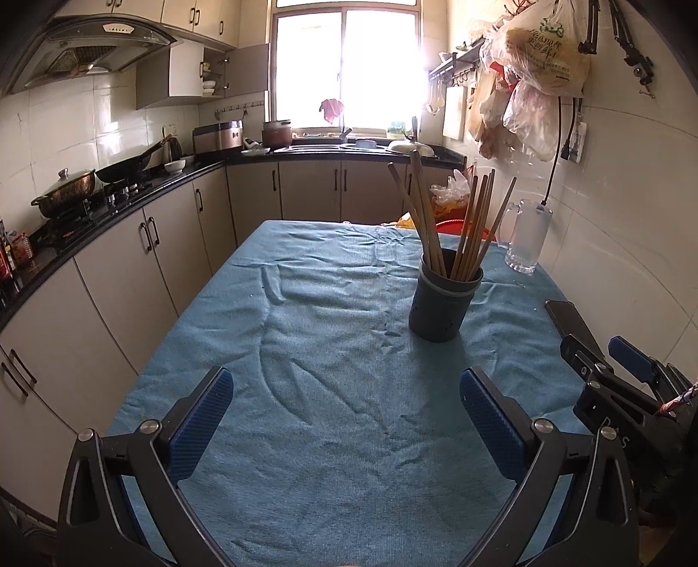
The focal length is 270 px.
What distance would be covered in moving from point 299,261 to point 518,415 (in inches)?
18.32

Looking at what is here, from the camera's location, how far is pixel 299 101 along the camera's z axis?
1729 millimetres

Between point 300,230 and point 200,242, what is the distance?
987 millimetres

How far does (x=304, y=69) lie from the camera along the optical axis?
1555mm

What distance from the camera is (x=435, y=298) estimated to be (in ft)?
1.017

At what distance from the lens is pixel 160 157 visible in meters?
1.340

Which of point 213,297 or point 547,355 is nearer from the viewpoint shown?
point 547,355

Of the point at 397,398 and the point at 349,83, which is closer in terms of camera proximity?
the point at 397,398

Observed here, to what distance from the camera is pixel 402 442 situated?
0.763ft

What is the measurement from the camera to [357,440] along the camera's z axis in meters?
0.235

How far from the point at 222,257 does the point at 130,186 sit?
2.567 feet

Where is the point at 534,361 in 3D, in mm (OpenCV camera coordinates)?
(272, 103, 311)

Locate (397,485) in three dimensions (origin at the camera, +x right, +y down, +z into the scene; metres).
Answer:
(0.045, 0.176, 0.194)

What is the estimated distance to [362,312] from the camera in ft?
1.288

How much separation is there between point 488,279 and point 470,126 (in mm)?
935

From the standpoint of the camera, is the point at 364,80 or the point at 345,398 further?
the point at 364,80

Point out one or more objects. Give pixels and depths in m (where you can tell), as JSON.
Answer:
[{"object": "dark round utensil holder", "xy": [444, 301], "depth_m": 0.305}, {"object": "blue tablecloth", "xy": [332, 349], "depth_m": 0.331}, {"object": "stove counter", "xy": [87, 205]}]

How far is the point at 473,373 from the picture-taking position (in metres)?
0.105
